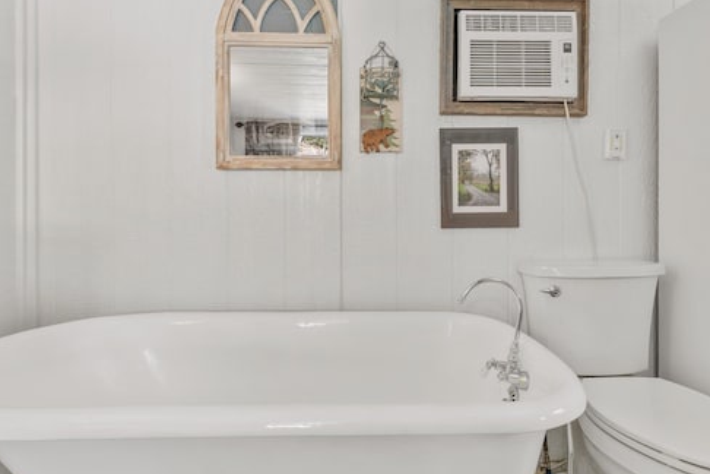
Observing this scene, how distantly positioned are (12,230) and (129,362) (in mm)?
653

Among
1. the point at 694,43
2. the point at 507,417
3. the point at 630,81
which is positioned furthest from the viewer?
the point at 630,81

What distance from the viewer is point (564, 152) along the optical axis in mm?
1739

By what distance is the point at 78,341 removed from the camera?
149cm

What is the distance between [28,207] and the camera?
1690 millimetres

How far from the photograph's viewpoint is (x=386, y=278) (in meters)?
1.76

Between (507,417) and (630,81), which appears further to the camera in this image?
(630,81)

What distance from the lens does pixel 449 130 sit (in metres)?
1.72

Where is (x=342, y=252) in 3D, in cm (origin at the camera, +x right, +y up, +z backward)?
(-5, -5, -174)

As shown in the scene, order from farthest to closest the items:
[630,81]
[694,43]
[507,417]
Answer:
[630,81], [694,43], [507,417]

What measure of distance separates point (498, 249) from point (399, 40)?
2.81 feet

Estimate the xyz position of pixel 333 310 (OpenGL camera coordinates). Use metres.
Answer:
(-0.08, -0.27, -1.74)

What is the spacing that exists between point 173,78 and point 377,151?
788mm

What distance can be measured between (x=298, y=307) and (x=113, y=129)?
3.07ft

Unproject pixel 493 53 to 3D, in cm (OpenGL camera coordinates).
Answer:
(50, 67, -168)

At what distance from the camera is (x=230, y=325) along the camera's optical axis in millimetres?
1576

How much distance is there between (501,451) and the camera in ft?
3.06

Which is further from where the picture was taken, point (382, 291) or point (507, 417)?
point (382, 291)

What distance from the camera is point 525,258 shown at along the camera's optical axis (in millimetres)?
1755

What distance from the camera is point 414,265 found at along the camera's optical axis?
1750 mm

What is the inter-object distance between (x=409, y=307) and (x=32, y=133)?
1498 mm

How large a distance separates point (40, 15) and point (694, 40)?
2230 millimetres
